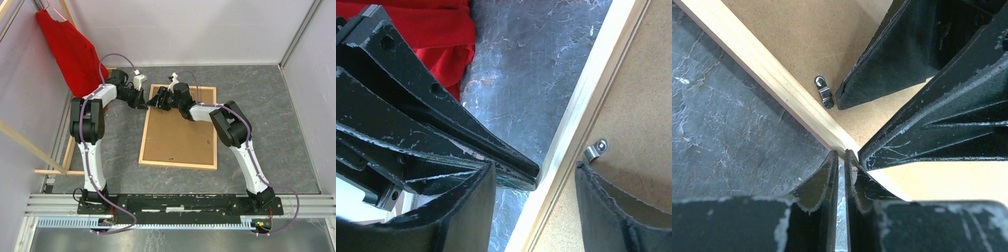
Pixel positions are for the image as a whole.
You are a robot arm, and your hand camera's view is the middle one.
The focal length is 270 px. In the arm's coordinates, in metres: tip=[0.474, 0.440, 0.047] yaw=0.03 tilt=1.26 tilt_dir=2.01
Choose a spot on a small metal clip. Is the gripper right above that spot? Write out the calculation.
Small metal clip: at (596, 150)
Spot straight below the gripper: (556, 168)
Offset right in the image ≈ 0.024 m
Offset up in the image ≈ 0.009 m
Image right, in the arm's axes = (cos(yaw), sin(yaw)) = (cos(0.03), sin(0.03)) = (1.000, 0.030)
Image up, in the arm's axes = (-sin(yaw), cos(yaw)) = (-0.030, 1.000)
Move = offset right · image right + offset up · image up = 0.024 · (1.000, 0.030) + 0.009 · (-0.030, 1.000) = (0.024, 0.010) m
Target = tip + move = (0.474, 0.440) + (0.024, 0.010) = (0.498, 0.450) m
Length of the move = √(0.024² + 0.010²) = 0.026 m
Lined up (within 0.02 m)? 0.026 ≥ 0.02, so no
